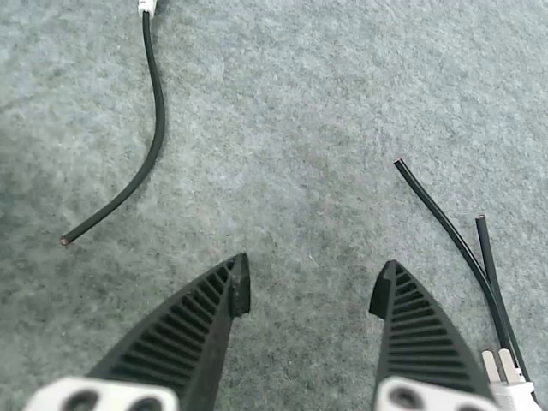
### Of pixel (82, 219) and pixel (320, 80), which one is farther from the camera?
Pixel (320, 80).

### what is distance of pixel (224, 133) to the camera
18.6 centimeters.

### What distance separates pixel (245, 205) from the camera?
17.7 centimeters.

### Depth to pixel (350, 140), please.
20.8 centimeters.

